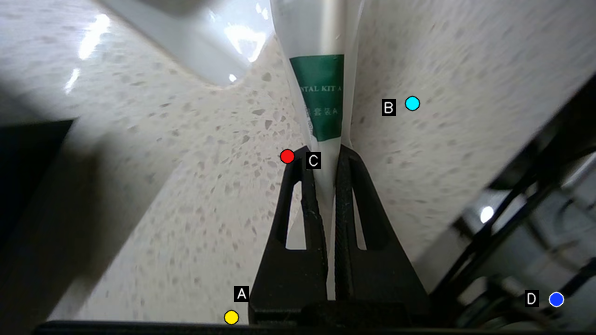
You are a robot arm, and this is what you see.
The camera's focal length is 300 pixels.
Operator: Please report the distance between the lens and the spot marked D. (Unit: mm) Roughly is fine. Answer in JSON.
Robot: {"estimate_mm": 321}
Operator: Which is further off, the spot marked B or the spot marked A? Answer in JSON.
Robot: {"estimate": "spot marked A"}
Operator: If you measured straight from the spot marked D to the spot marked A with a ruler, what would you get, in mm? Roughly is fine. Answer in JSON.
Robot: {"estimate_mm": 353}
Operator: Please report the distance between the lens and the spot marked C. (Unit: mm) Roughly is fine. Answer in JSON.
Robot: {"estimate_mm": 148}
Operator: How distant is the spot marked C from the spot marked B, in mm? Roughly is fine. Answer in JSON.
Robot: {"estimate_mm": 65}
